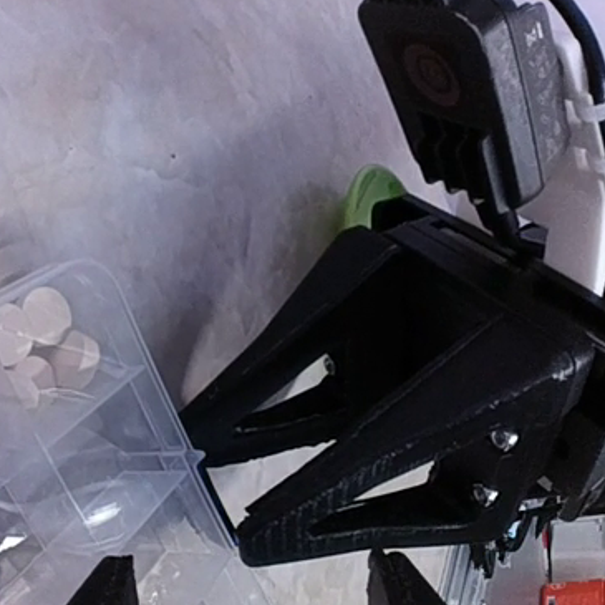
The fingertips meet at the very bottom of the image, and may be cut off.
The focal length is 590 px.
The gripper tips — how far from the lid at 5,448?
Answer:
approx. 5.4 cm
